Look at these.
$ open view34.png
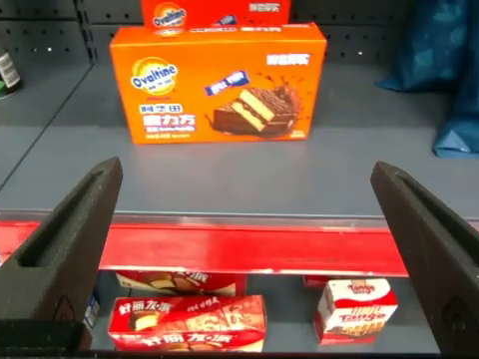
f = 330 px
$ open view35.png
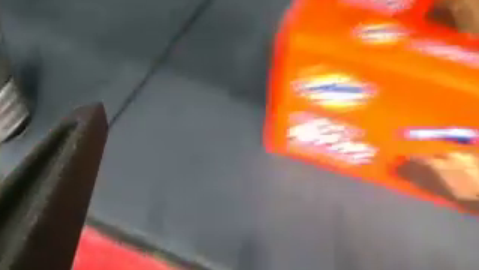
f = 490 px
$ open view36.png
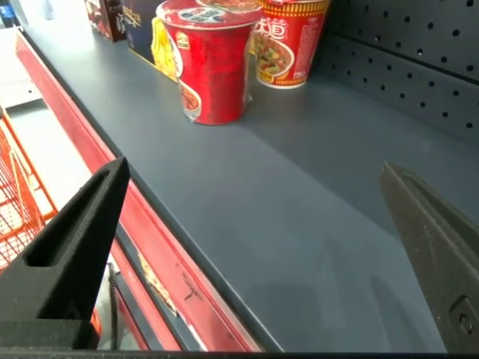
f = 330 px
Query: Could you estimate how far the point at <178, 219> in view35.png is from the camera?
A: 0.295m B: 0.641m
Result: A
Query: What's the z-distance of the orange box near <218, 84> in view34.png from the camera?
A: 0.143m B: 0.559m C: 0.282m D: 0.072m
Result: C
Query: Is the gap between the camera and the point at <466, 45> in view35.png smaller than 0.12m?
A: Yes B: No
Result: B
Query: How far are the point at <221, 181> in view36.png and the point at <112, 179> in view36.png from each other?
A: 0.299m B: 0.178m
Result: B
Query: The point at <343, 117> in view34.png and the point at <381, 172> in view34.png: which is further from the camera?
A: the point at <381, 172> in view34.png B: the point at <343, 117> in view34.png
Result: B
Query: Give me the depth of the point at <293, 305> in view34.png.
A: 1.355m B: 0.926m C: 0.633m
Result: C
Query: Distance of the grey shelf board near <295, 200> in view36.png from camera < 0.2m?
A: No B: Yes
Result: A
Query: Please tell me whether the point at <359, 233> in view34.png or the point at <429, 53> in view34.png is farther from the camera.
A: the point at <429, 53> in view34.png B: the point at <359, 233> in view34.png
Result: A
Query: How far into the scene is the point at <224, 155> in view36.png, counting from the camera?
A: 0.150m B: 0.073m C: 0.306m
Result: C
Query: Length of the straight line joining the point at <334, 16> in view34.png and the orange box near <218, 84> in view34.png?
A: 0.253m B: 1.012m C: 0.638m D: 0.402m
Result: A
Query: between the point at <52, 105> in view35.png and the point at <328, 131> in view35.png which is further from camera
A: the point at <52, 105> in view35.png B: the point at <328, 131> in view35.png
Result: A
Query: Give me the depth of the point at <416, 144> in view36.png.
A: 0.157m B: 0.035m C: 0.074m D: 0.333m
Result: D
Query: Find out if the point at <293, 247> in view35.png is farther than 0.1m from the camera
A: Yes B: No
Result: A
